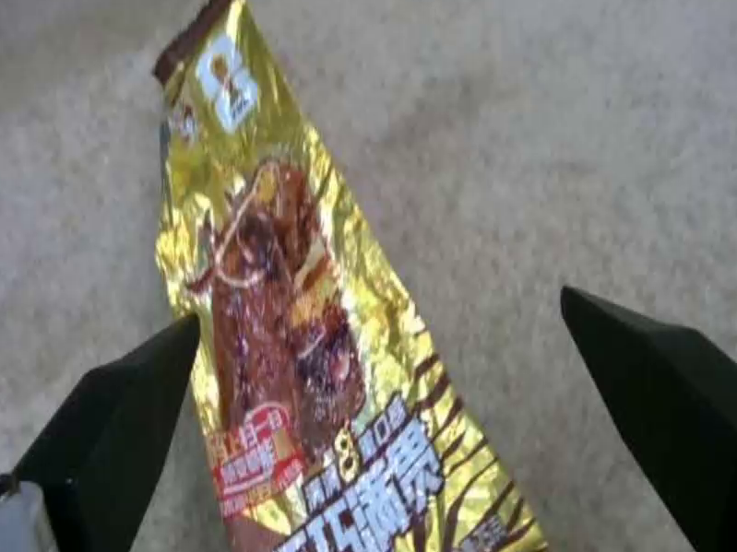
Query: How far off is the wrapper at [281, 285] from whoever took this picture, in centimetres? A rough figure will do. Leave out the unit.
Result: 15
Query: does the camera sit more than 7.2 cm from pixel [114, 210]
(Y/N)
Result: Y
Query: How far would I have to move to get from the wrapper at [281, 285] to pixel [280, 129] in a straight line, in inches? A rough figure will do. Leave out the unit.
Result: 2
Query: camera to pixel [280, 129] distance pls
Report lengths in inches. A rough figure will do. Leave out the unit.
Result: 7
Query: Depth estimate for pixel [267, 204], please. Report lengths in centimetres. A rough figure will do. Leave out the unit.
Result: 17
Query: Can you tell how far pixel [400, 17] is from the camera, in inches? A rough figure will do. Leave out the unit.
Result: 10
